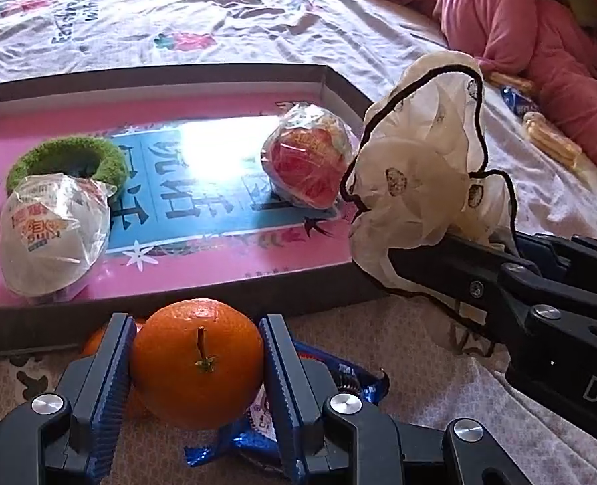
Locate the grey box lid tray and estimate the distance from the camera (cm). (48,329), 14.2cm
